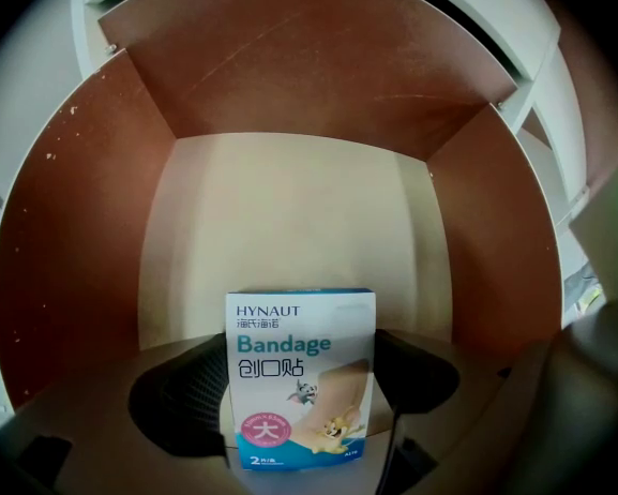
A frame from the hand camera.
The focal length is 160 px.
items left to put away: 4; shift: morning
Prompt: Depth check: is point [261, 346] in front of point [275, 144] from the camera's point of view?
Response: Yep

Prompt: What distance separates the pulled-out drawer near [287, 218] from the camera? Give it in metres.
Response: 0.113

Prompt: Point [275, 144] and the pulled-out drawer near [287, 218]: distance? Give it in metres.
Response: 0.072

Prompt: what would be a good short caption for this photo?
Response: a gripper holds a small box of bandages over a drawer with brown sides.

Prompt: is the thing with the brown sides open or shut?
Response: it's open, so you can see right down to its pale bottom.

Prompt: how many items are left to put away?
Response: 4 items

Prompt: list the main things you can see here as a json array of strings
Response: ["bandage box", "drawer with brown sides", "black gripper fingers"]

